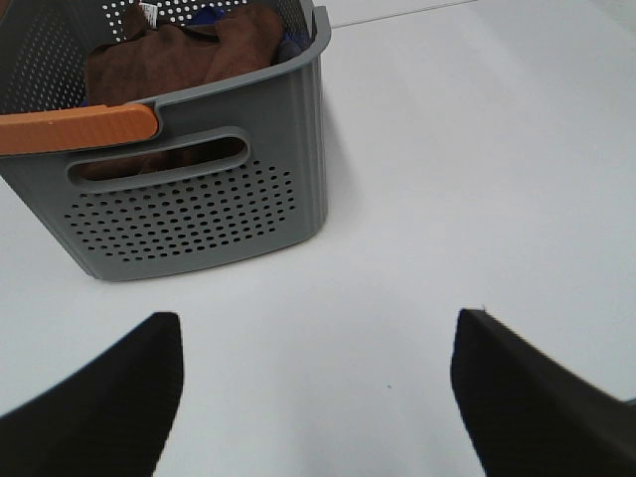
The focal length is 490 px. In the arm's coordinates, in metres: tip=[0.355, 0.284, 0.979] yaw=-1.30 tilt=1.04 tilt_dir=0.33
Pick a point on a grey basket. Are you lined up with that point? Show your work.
Grey basket: pixel (199, 209)
Spot straight below the gripper: below the picture
Gap right in the picture ≈ -0.103 m
Gap up in the picture ≈ 0.190 m
Picture right, in the arm's axes = (cos(yaw), sin(yaw)) = (cos(-1.30), sin(-1.30)) = (0.267, -0.964)
Picture up, in the arm's axes = (-sin(yaw), cos(yaw)) = (0.964, 0.267)
Move = gap right × picture right + gap up × picture up = -0.103 × (0.267, -0.964) + 0.190 × (0.964, 0.267) = (0.156, 0.150) m
Target = tip + move = (0.355, 0.284) + (0.156, 0.150) = (0.511, 0.434) m
Distance to move = √(0.156² + 0.150²) = 0.216 m
Lined up (within 0.02 m)? 0.216 ≥ 0.02, so no
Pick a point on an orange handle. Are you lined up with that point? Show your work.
Orange handle: pixel (79, 127)
Spot straight below the gripper: below the picture
Gap right in the picture ≈ -0.144 m
Gap up in the picture ≈ 0.173 m
Picture right, in the arm's axes = (cos(yaw), sin(yaw)) = (cos(-1.30), sin(-1.30)) = (0.267, -0.964)
Picture up, in the arm's axes = (-sin(yaw), cos(yaw)) = (0.964, 0.267)
Move = gap right × picture right + gap up × picture up = -0.144 × (0.267, -0.964) + 0.173 × (0.964, 0.267) = (0.128, 0.185) m
Target = tip + move = (0.355, 0.284) + (0.128, 0.185) = (0.483, 0.469) m
Distance to move = √(0.128² + 0.185²) = 0.225 m
Lined up (within 0.02 m)? 0.225 ≥ 0.02, so no
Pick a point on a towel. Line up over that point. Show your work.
Towel: pixel (179, 60)
Spot straight below the gripper: below the picture
Gap right in the picture ≈ -0.138 m
Gap up in the picture ≈ 0.351 m
Picture right, in the arm's axes = (cos(yaw), sin(yaw)) = (cos(-1.30), sin(-1.30)) = (0.267, -0.964)
Picture up, in the arm's axes = (-sin(yaw), cos(yaw)) = (0.964, 0.267)
Move = gap right × picture right + gap up × picture up = -0.138 × (0.267, -0.964) + 0.351 × (0.964, 0.267) = (0.302, 0.227) m
Target = tip + move = (0.355, 0.284) + (0.302, 0.227) = (0.657, 0.511) m
Distance to move = √(0.302² + 0.227²) = 0.378 m
Lined up already (within 0.02 m)? 0.378 ≥ 0.02, so no
